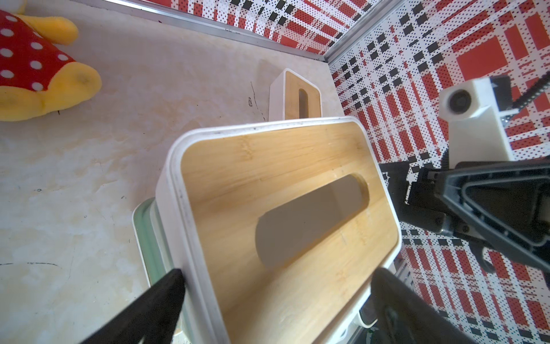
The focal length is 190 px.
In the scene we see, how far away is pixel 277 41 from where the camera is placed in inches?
22.68

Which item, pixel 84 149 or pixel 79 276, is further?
pixel 84 149

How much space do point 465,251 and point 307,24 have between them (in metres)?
0.760

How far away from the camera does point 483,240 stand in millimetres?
164

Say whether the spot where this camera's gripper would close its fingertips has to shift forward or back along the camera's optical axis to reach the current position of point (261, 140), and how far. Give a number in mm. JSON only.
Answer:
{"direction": "forward", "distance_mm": 18}

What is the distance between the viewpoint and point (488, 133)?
172mm

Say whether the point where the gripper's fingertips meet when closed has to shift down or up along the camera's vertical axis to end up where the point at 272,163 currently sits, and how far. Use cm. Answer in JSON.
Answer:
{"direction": "up", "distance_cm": 5.4}

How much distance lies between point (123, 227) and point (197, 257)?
0.841 ft

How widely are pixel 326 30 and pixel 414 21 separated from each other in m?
0.238

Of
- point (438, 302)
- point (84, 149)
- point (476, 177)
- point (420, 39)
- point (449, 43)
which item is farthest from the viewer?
point (438, 302)

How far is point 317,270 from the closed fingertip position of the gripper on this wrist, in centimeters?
3.1

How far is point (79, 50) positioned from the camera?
278 millimetres

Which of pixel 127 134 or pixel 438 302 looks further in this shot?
pixel 438 302

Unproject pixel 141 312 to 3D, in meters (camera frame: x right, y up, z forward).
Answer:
(-0.048, -0.047, 0.068)

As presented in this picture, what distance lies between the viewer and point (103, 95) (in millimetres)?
282

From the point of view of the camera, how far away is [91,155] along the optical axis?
25.9 cm

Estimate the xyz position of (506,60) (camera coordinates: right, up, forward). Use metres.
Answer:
(0.510, 0.230, 0.428)

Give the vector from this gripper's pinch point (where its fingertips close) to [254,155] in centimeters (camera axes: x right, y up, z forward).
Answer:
(-1.3, 5.8, 1.3)

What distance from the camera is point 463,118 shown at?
184 mm

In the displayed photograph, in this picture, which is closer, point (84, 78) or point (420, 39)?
point (84, 78)

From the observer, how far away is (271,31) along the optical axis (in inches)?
21.63

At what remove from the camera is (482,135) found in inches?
6.91

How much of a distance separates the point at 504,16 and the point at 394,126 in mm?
299

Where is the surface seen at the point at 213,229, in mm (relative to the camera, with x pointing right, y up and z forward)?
(-28, -25, 86)

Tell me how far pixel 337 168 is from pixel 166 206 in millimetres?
116

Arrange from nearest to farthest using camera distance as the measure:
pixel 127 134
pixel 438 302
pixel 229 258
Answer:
pixel 229 258 < pixel 127 134 < pixel 438 302

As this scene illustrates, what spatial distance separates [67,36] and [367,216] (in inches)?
15.16
